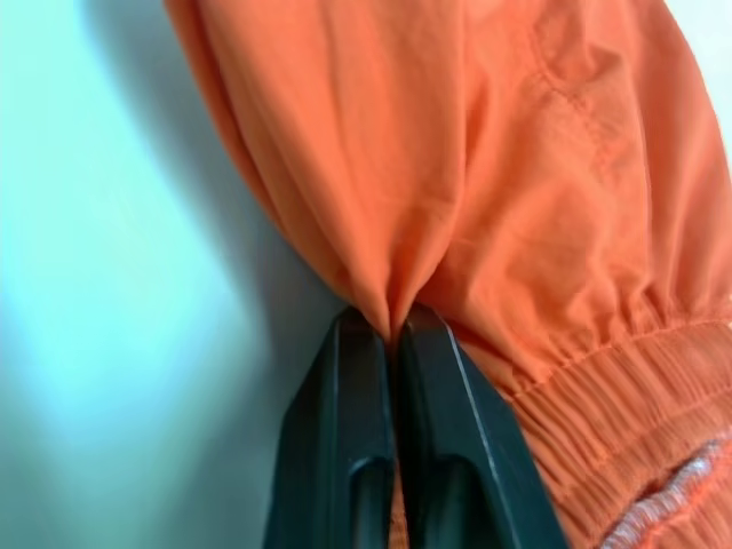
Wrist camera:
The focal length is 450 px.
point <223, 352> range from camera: 83 mm
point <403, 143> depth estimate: 86 mm
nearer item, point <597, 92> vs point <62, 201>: point <62, 201>
